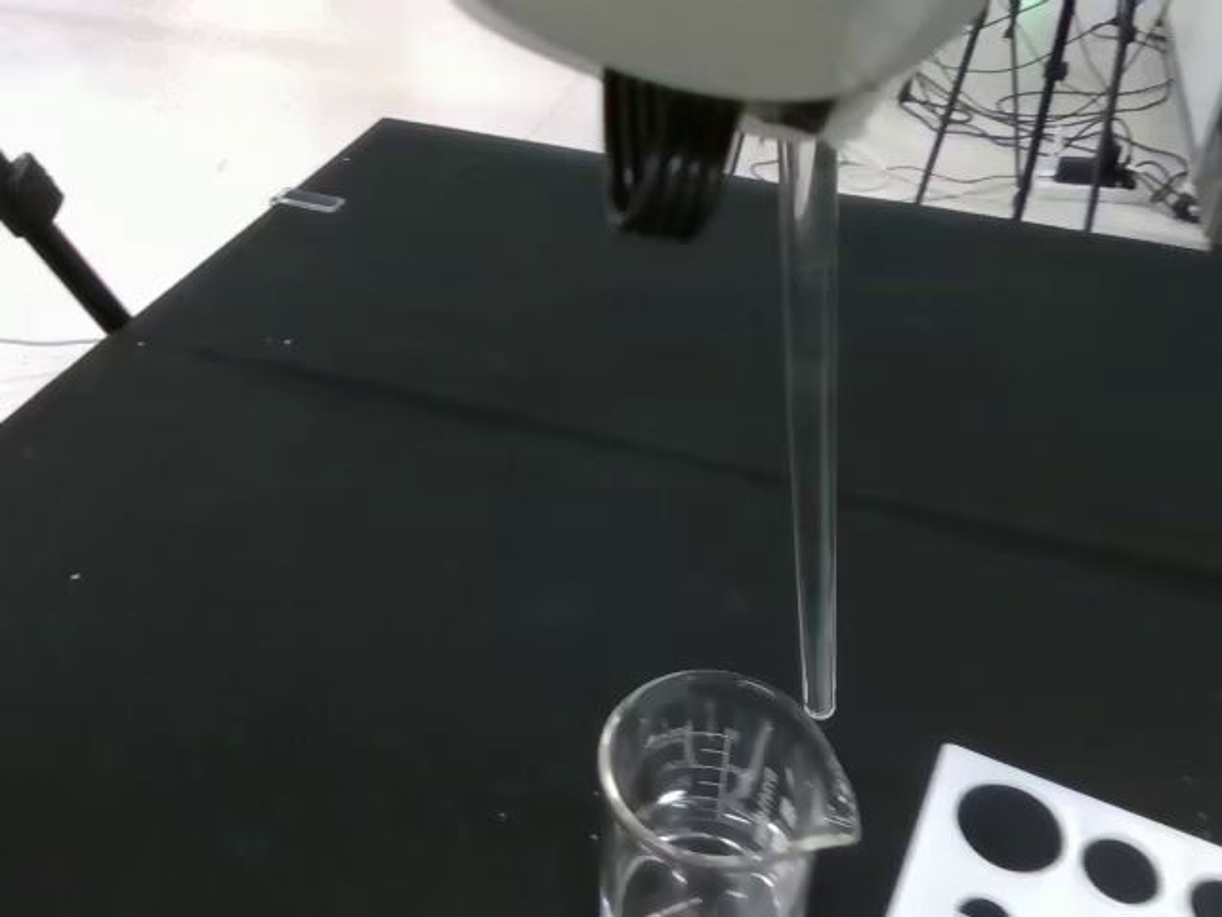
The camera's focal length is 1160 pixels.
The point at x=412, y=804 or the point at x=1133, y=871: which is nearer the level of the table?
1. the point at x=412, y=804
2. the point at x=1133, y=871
1

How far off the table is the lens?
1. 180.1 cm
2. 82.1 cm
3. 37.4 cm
3

